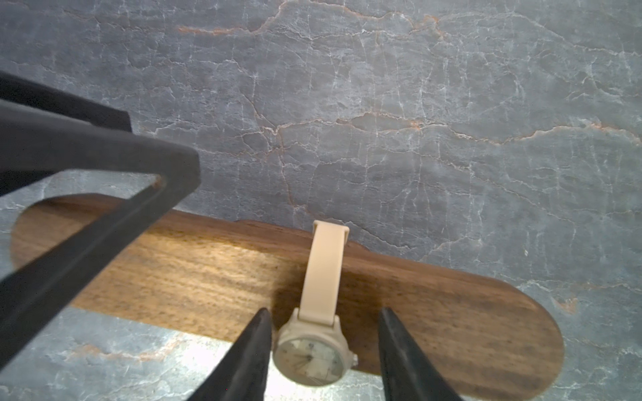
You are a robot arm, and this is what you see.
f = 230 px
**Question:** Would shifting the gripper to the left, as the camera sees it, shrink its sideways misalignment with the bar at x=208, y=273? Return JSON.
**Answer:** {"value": "yes"}

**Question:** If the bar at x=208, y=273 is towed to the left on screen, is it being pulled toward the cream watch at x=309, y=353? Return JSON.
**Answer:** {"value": "no"}

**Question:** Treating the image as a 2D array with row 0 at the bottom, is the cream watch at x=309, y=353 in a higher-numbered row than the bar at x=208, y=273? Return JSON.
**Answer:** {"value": "no"}

